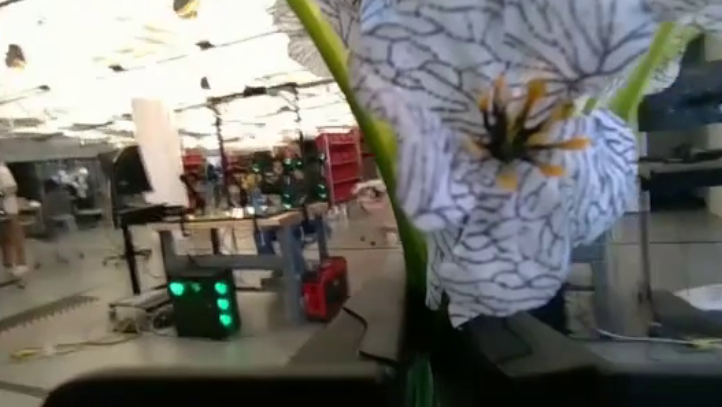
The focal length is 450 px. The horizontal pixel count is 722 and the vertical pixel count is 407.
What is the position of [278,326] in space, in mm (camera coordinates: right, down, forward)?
(-615, 924, 3336)

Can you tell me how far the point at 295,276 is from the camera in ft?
10.673

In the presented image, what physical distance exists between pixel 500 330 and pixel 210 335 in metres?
3.519

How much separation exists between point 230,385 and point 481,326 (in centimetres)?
4.6

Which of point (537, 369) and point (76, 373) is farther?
point (76, 373)

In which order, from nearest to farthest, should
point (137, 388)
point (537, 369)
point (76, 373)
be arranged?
point (137, 388) < point (537, 369) < point (76, 373)

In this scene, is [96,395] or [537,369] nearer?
[96,395]

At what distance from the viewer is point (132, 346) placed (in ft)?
10.737

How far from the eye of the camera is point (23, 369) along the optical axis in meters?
3.076

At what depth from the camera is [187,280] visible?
10.732 feet

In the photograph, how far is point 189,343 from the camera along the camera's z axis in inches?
127.00

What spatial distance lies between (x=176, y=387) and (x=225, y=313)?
3423 millimetres

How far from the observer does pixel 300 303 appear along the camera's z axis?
3.318 meters

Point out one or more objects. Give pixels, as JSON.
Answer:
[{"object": "blossom", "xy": [515, 119]}]

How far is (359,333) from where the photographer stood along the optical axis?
0.219ft

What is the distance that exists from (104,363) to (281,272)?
1.343 metres

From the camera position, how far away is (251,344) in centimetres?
311.7

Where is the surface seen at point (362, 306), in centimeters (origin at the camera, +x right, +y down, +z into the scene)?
(0.0, 1.7, 7.5)
